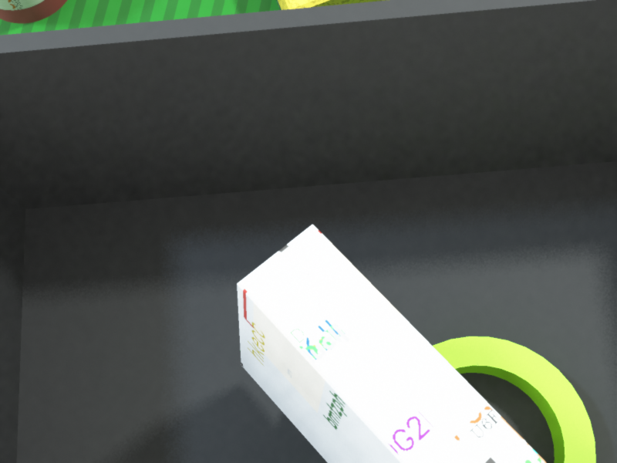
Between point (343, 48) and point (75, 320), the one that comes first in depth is point (343, 48).
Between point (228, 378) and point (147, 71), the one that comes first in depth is point (147, 71).
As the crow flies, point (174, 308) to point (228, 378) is 5 centimetres.
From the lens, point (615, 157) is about 47 centimetres away.
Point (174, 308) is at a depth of 47 centimetres.
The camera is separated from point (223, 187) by 47 centimetres.
